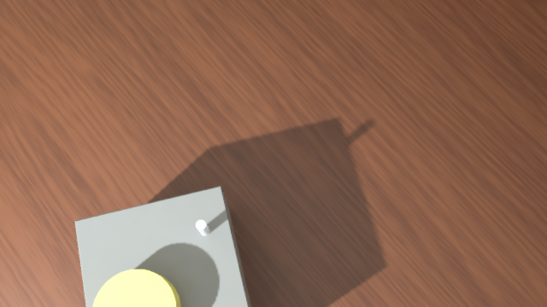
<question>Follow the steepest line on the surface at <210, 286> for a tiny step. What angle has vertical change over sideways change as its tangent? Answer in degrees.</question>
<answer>0°</answer>
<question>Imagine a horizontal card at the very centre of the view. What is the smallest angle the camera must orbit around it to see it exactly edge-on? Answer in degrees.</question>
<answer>72°</answer>
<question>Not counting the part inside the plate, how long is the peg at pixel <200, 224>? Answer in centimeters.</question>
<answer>1.7 cm</answer>
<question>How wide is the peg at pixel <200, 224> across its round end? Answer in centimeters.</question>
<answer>0.4 cm</answer>
